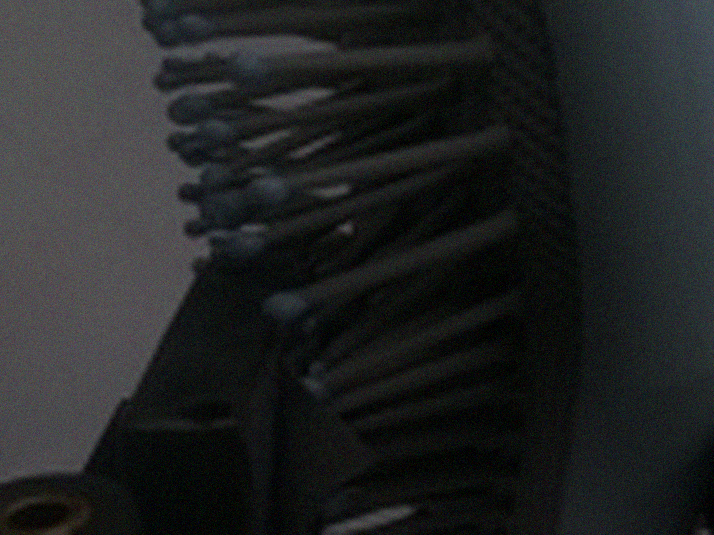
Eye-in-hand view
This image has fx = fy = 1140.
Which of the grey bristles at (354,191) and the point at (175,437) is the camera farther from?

the grey bristles at (354,191)

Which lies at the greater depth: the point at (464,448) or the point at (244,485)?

the point at (464,448)

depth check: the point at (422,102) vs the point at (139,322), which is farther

the point at (139,322)

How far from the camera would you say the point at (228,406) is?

8.2 centimetres

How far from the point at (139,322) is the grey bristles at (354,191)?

24.8 centimetres

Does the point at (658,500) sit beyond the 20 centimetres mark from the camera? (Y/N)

N

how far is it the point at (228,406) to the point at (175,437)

0.5 centimetres

